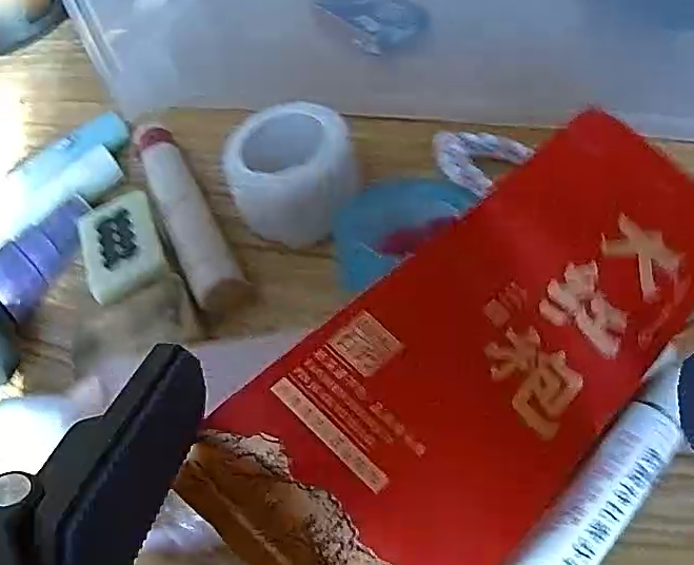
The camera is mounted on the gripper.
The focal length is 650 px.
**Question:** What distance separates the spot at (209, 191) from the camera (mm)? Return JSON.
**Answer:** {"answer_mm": 217}

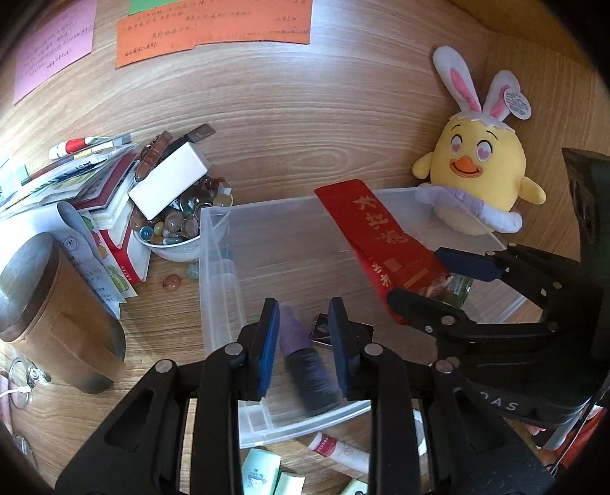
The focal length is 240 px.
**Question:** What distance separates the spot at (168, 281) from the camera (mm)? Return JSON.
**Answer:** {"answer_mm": 201}

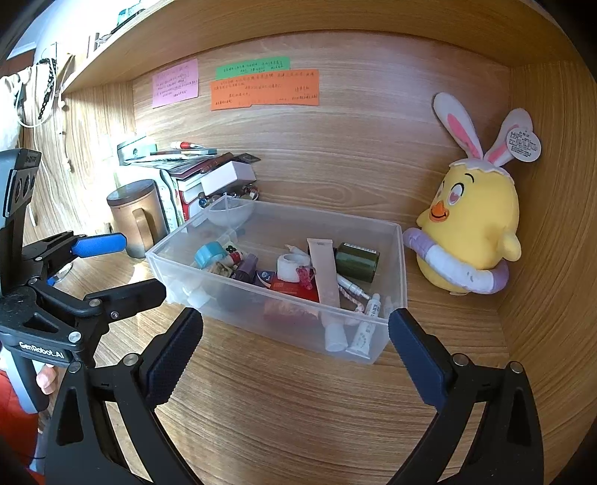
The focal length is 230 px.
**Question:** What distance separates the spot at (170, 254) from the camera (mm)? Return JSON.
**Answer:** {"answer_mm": 244}

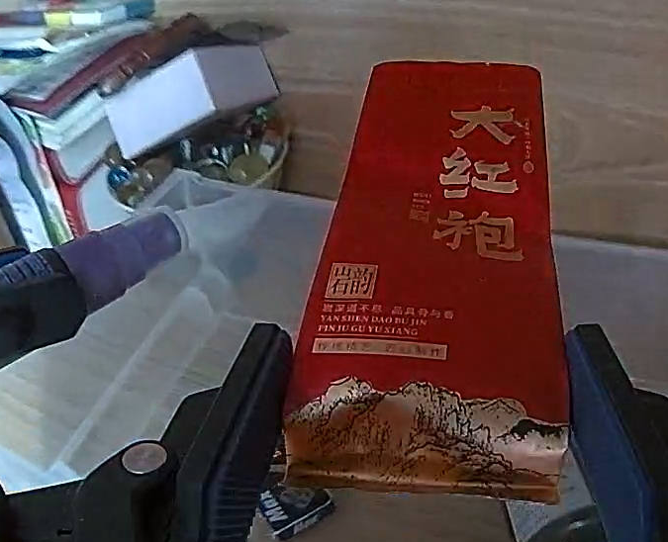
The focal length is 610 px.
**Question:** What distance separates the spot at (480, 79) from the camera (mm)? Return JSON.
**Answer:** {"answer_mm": 179}

